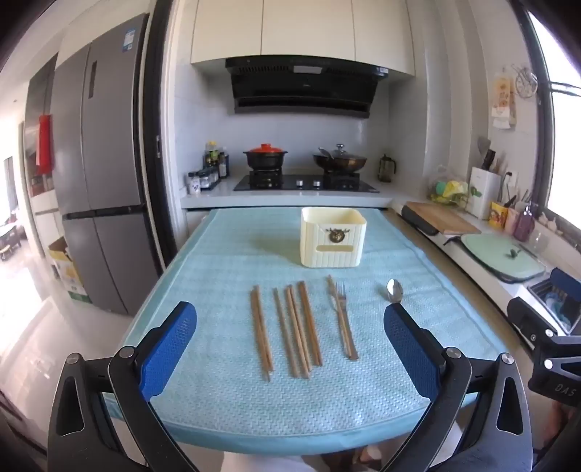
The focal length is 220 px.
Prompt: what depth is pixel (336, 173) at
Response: The distance between the camera and pixel (336, 173) comes out to 47.4 in.

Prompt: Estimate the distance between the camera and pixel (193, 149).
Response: The camera is separated from pixel (193, 149) by 43.3 in.

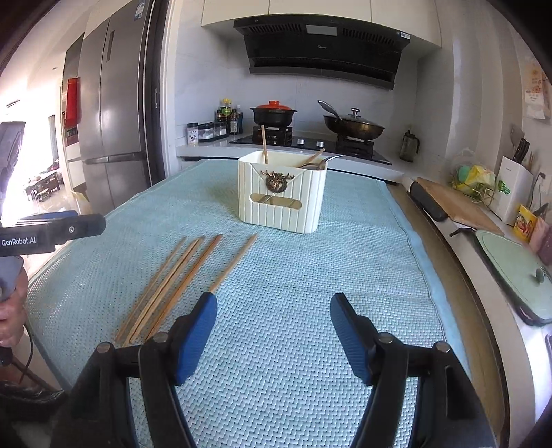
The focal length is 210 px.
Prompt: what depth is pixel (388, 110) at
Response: The distance between the camera and pixel (388, 110) comes out to 39.8 in.

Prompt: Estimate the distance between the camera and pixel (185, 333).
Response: The camera is separated from pixel (185, 333) by 3.0 in.

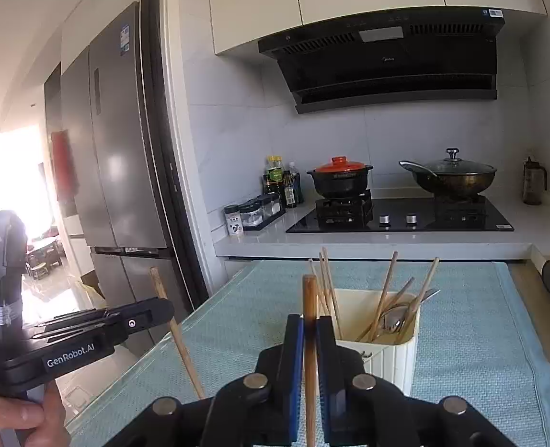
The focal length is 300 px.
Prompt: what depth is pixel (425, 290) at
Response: The distance between the camera and pixel (425, 290) comes out to 13.9 in.

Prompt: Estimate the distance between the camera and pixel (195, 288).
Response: The camera is separated from pixel (195, 288) by 42.1 in.

